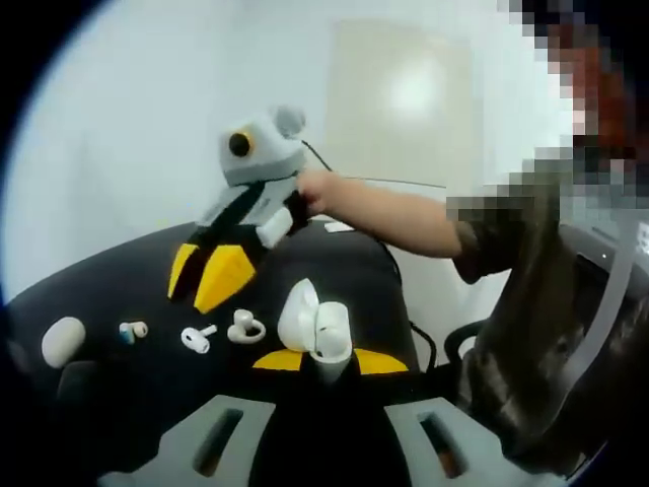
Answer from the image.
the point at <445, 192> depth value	0.667 m
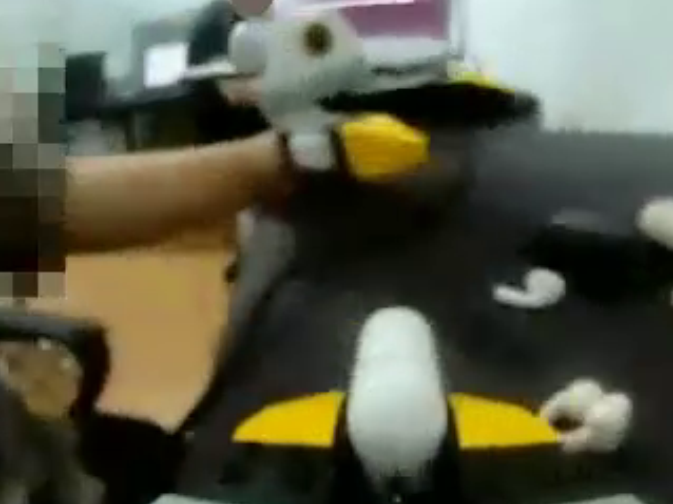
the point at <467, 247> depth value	0.259 m
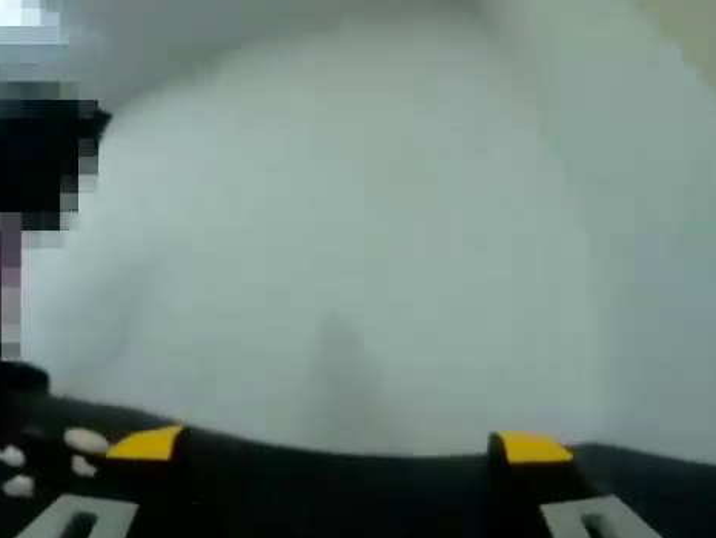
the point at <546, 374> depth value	0.568 m
